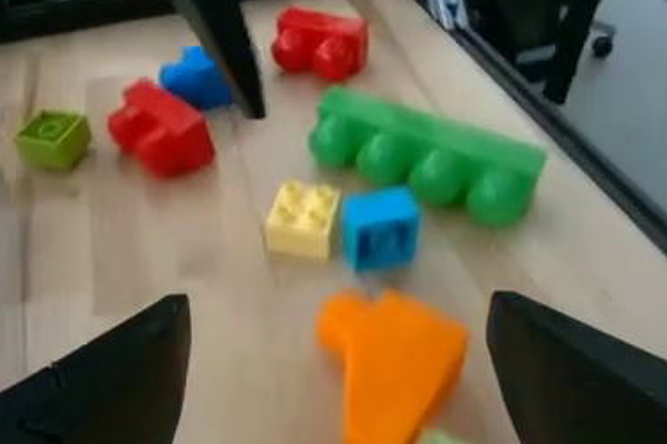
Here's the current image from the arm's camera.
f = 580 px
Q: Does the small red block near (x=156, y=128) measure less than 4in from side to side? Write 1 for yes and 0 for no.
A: 1
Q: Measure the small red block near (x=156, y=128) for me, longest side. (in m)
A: Looks like 0.062m.
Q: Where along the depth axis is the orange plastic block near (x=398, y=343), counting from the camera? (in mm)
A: 217mm, roughly.
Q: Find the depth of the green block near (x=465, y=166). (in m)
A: Roughly 0.296m.
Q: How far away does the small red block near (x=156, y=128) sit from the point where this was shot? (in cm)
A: I'd say 33.2cm.
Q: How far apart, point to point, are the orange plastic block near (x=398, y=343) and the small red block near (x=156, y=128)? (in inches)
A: I'd say 7.5in.
